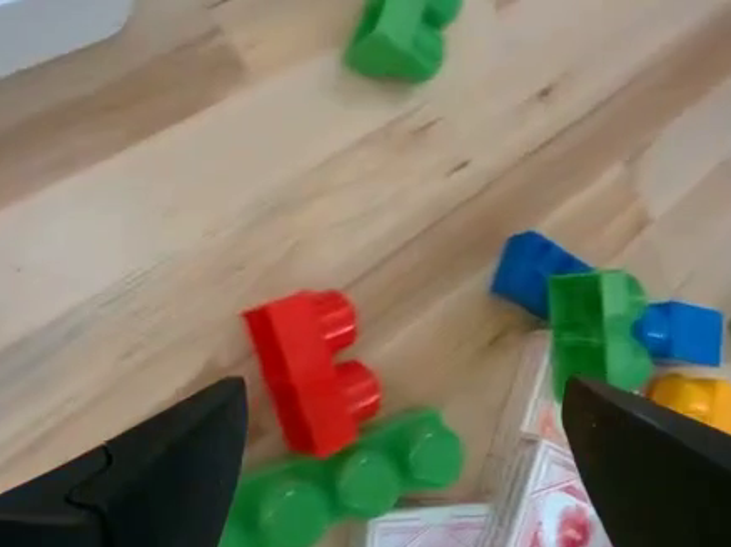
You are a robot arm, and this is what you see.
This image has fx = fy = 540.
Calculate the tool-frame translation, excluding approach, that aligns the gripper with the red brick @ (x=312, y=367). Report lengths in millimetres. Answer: left by 31 mm, down by 39 mm
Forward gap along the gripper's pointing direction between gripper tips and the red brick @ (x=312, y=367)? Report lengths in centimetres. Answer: 9.2 cm
